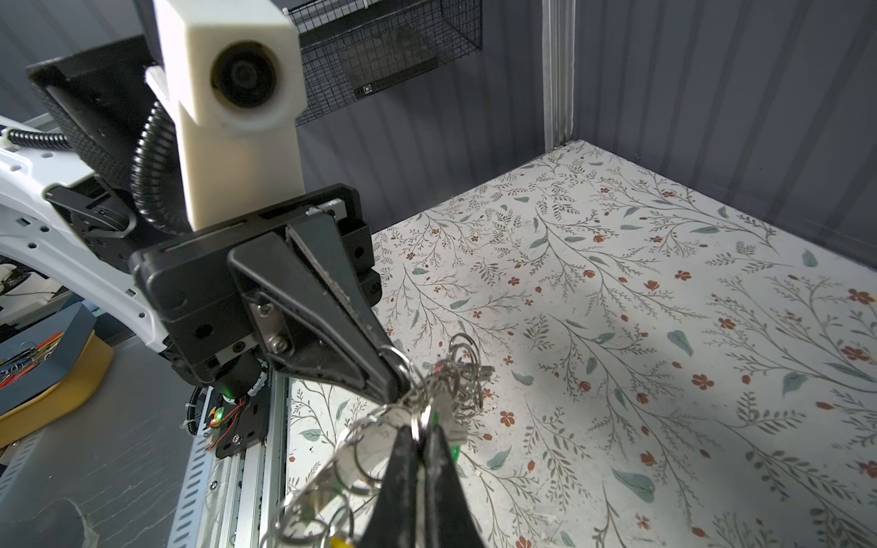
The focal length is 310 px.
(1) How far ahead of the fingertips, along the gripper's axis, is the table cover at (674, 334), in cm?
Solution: 22.1 cm
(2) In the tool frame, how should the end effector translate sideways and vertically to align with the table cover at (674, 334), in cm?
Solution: Right: 29.6 cm and down: 13.8 cm
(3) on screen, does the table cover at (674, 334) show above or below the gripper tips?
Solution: Above
